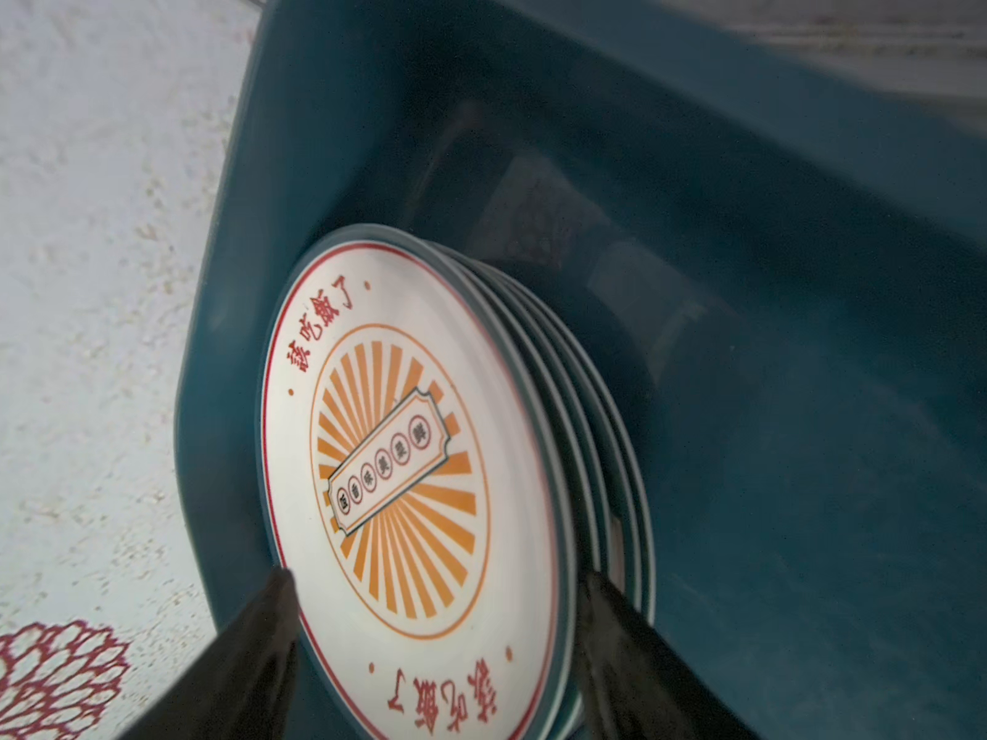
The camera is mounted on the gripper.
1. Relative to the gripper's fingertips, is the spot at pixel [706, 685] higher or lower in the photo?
lower
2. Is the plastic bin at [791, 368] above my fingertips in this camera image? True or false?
true
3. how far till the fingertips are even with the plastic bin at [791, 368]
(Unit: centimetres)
2.4
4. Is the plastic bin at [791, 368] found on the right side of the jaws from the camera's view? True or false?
true
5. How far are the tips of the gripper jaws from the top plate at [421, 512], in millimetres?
46
